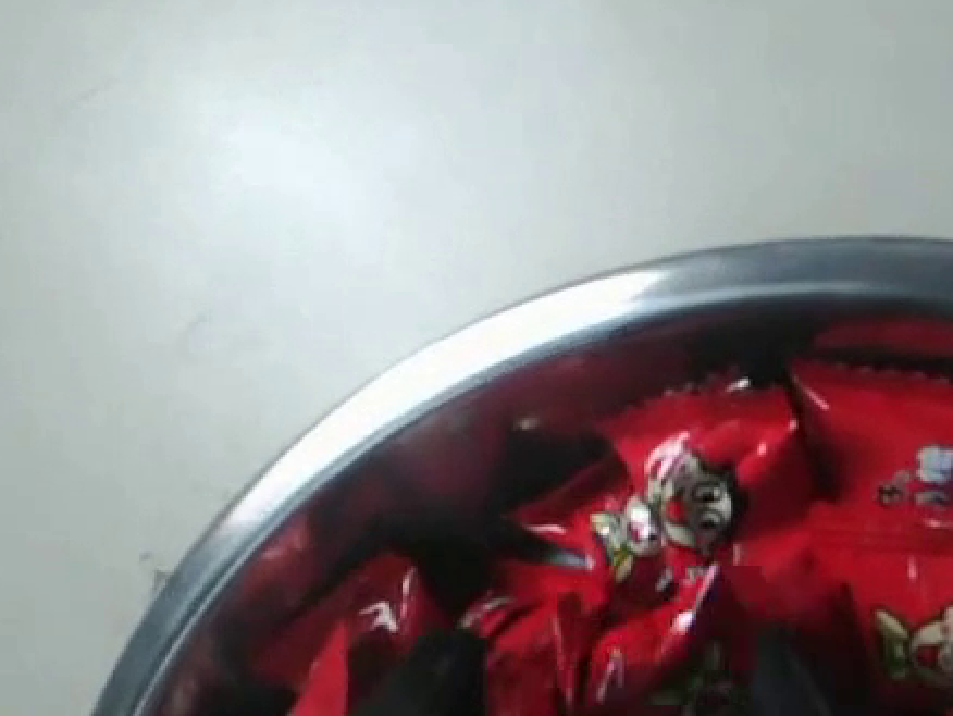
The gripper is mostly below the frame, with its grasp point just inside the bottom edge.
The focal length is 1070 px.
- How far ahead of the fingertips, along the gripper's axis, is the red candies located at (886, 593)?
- 12 millimeters
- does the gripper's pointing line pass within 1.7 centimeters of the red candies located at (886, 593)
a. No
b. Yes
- a
